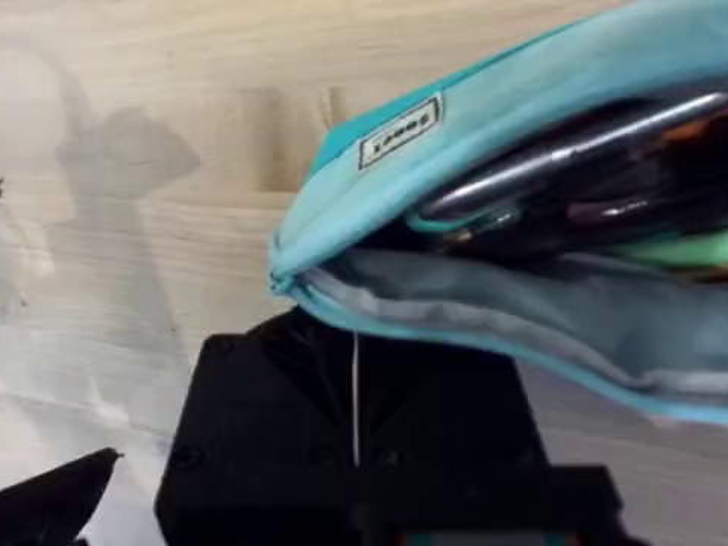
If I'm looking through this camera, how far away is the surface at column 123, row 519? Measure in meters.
Depth: 0.339 m.
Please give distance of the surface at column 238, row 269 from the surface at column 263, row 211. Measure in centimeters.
About 3.3 cm.
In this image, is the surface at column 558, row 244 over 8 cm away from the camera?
yes
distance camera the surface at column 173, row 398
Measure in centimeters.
About 30.4 cm from the camera.
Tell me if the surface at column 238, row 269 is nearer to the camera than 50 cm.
yes
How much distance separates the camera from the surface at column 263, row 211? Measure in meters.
It's roughly 0.260 m from the lens.
